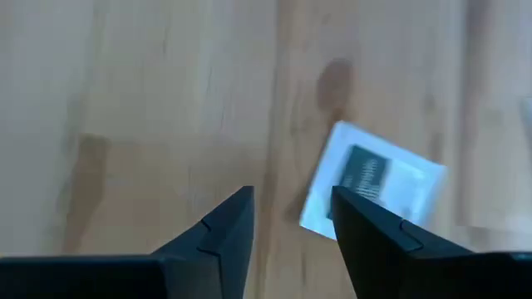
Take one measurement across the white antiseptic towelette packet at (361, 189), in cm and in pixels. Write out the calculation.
Physical size ≈ 5.9 cm
Edges: (316, 171), (427, 215)
Apparent size = √((427 - 316)² + (215 - 171)²) = 119 px
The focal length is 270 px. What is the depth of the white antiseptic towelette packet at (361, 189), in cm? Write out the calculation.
Depth = focal length · physical size / apparent size = 270 · 5.9 / 119 = 13.4 cm
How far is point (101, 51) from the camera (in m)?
0.12
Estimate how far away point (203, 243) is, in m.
0.06
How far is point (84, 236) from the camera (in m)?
0.11
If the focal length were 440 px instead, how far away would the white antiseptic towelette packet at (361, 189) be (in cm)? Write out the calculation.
Depth = focal length · physical size / apparent size = 440 · 5.9 / 119 = 21.8 cm
